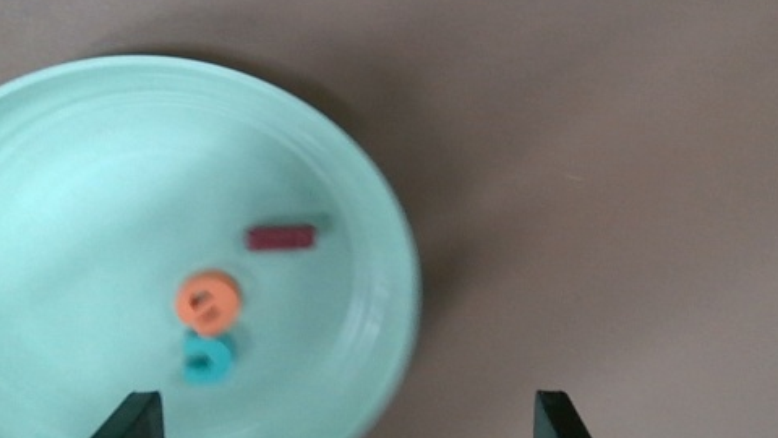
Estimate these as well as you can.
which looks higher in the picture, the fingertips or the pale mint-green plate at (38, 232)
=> The pale mint-green plate at (38, 232).
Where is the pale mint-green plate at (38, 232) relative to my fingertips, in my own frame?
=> 12.1 cm left / 3.2 cm up / 7.0 cm forward.
